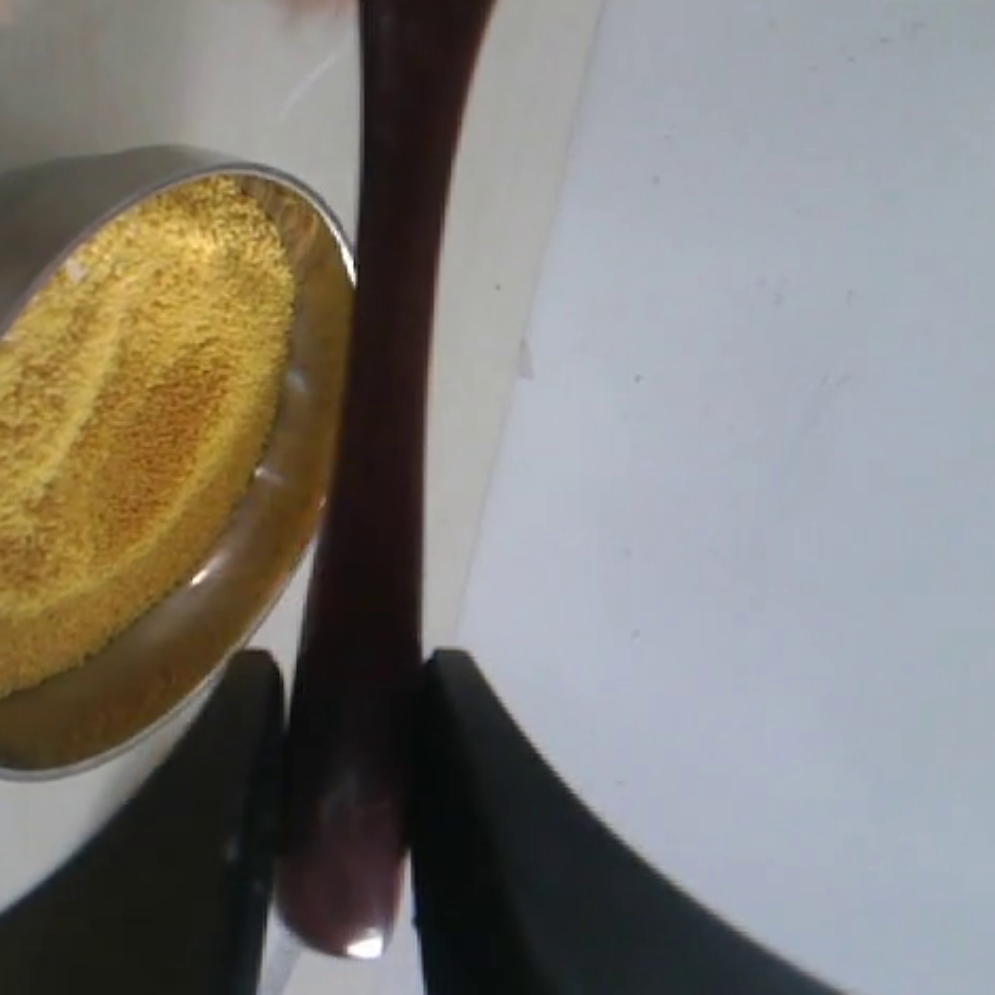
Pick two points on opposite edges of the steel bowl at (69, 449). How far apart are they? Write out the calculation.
True size ~ 12.7 cm
Endpoints: (15, 777), (119, 153)
Size in the image = sqrt((119 - 15)**2 + (777 - 153)**2) = 633 px
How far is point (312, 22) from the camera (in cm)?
30.6
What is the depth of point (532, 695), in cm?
62.8
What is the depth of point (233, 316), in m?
0.25
